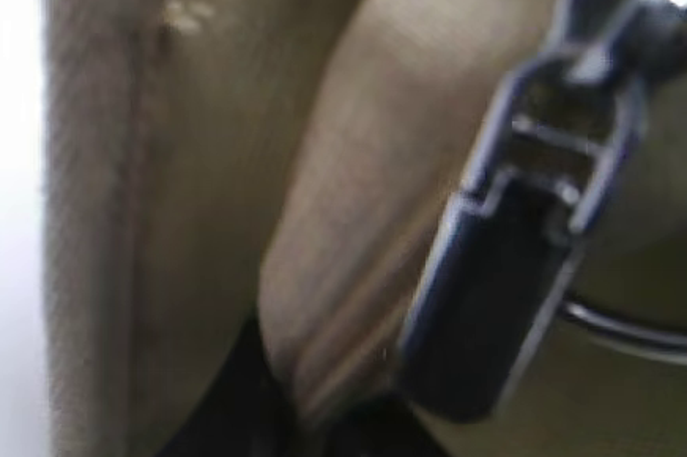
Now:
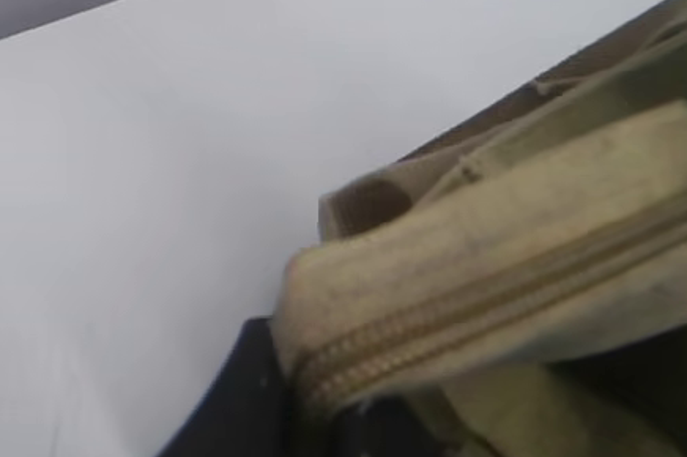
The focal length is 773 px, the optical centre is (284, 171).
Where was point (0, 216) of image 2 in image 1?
out of view
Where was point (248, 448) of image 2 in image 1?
on the gripper
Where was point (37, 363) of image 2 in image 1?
out of view
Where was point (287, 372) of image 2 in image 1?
on the gripper
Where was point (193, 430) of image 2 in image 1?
on the gripper
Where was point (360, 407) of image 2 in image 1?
on the gripper
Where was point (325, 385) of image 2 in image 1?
on the gripper
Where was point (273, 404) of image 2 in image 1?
on the gripper
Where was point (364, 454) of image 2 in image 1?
on the gripper
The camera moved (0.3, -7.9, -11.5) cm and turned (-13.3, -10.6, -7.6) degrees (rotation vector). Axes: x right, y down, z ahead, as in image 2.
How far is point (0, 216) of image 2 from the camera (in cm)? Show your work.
Match in image 1: out of view, so can't triangulate
Estimated depth: about 35.9 cm
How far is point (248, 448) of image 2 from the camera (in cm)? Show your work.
Match in image 1: it moves with the camera, so can't triangulate
Estimated depth: about 8.2 cm
